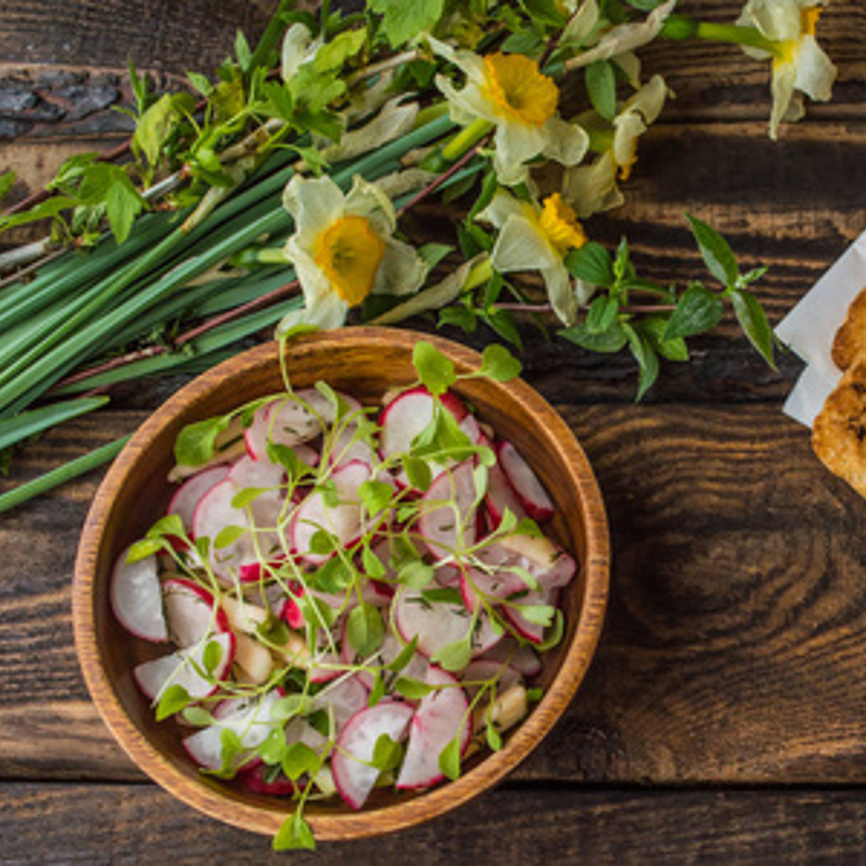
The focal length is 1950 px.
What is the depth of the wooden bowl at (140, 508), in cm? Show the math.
Opposite edges: (71, 581), (611, 581)
Real span: about 20.1 cm
Span in the image = 611 - 71 = 540 px
Depth = focal length * real span / span in the image = 1950 * 20.1 / 540 = 72.6 cm
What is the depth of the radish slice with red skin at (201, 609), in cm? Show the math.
Opposite edges: (184, 579), (184, 648)
Real span: about 2.6 cm
Span in the image = 648 - 579 = 69 px
Depth = focal length * real span / span in the image = 1950 * 2.6 / 69 = 73.5 cm
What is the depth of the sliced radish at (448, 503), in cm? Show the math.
Opposite edges: (450, 468), (444, 560)
Real span: about 3.5 cm
Span in the image = sqrt((450 - 444)^2 + (560 - 468)^2) = 92 px
Depth = focal length * real span / span in the image = 1950 * 3.5 / 92 = 74.2 cm
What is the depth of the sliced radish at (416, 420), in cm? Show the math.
Opposite edges: (380, 449), (466, 407)
Real span: about 3.7 cm
Span in the image = sqrt((466 - 380)^2 + (449 - 407)^2) = 96 px
Depth = focal length * real span / span in the image = 1950 * 3.7 / 96 = 75.2 cm
